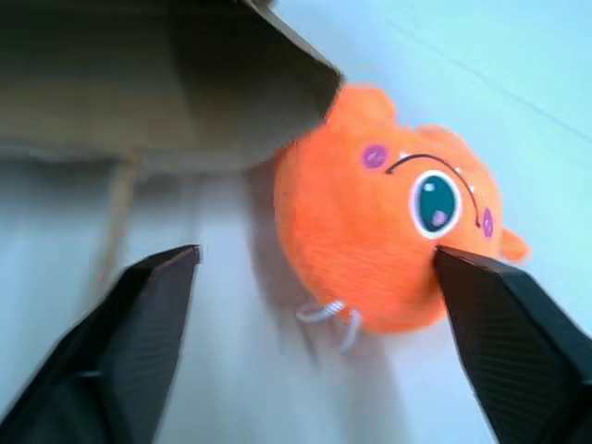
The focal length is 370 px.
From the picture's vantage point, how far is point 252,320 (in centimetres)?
13.1

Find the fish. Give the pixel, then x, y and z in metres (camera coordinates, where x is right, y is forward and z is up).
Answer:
[392,240], at (0.030, 0.105, -0.006)

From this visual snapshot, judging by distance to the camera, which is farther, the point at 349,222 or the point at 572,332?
the point at 349,222

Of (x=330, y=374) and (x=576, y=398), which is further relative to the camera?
(x=330, y=374)

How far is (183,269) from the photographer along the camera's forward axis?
89 mm

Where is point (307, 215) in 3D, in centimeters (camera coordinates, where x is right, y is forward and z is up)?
(0.5, 11.4, 0.2)

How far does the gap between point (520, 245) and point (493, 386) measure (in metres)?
0.12

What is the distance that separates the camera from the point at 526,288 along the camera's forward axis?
6.8 centimetres

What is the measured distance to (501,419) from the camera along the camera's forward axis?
0.07m

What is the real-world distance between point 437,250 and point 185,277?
0.230ft

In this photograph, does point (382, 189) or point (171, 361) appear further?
point (382, 189)

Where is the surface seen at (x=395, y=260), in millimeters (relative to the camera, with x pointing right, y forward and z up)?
(30, 106, -11)

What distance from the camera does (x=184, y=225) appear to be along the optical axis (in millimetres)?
141

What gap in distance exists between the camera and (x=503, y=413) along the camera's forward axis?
0.07 meters

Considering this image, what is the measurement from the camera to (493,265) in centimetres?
8.0

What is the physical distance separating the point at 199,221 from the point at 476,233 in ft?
0.33

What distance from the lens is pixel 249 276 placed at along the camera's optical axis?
0.14 m
